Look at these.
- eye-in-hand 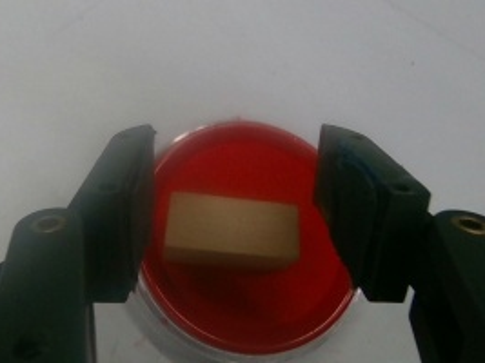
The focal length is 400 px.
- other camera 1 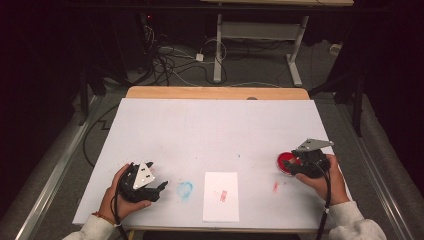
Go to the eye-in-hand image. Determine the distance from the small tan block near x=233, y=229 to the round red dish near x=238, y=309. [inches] Approximately 1.6 in.
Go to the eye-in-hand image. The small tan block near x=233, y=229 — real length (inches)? Looks like 1.1 in.
